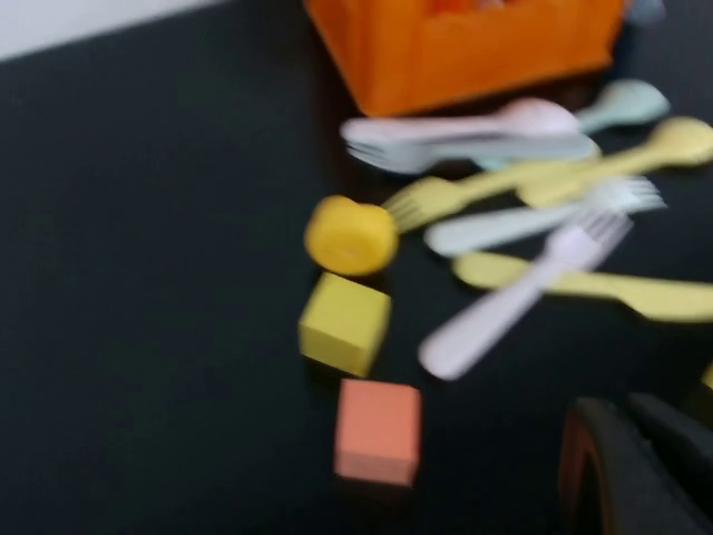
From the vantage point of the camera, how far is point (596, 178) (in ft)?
1.48

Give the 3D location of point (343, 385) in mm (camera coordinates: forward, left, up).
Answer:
(331, 4, -54)

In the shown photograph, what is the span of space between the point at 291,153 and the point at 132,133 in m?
0.11

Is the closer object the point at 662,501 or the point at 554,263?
the point at 662,501

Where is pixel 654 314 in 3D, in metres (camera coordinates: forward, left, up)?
(0.389, -0.173, -0.022)

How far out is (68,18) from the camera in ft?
1.71

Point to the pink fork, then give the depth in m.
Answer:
(507, 307), 0.387 m

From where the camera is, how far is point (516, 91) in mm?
518

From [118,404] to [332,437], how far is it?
0.373 feet

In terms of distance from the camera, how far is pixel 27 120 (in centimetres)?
47.4

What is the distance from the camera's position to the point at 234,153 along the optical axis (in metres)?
0.46

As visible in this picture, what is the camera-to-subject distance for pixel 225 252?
0.41 metres

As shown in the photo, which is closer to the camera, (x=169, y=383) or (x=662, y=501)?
(x=662, y=501)

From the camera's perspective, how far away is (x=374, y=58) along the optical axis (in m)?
0.45

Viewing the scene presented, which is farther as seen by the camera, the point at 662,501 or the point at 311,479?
the point at 311,479

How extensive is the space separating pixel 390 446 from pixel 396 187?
0.20 metres

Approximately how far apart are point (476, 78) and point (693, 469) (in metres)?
0.45

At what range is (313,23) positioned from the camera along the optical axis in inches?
21.74
